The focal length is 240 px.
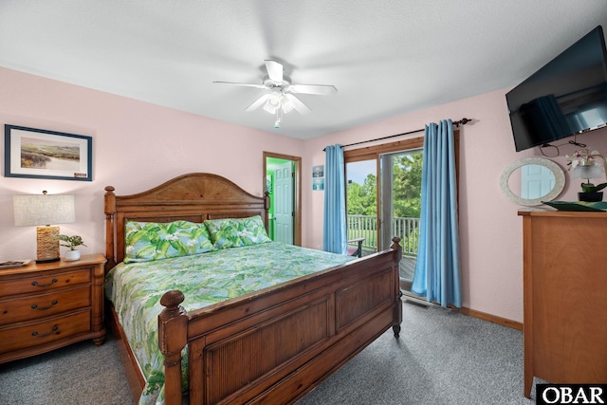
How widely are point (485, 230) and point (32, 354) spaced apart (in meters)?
4.41

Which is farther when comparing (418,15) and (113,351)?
(113,351)

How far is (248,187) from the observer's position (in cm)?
400

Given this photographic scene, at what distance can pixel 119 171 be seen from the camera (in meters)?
2.80

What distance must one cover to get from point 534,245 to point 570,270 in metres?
0.22

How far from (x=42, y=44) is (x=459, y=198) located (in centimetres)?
422

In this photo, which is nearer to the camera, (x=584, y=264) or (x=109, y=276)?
(x=584, y=264)

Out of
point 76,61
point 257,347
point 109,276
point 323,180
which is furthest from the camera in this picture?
point 323,180

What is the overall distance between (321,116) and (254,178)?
149 cm

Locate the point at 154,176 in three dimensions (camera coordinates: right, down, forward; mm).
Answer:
(-1871, -321, 3053)

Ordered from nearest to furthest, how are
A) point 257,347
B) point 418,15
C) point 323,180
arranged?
point 257,347 < point 418,15 < point 323,180

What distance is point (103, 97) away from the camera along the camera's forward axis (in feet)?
8.87

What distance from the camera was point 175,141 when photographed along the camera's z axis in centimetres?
323

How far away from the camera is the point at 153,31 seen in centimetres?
175

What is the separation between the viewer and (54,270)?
207 cm

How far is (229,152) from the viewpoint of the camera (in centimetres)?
377

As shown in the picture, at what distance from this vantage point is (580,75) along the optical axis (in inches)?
64.7

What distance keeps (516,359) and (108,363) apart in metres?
3.39

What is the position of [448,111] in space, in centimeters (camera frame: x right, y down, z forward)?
(179, -113, 301)

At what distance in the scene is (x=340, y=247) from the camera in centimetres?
411

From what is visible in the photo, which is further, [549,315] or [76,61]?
[76,61]

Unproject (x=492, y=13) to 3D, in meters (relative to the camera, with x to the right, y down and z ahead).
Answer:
(1.22, -1.22, 1.58)

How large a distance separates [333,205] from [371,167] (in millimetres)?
889
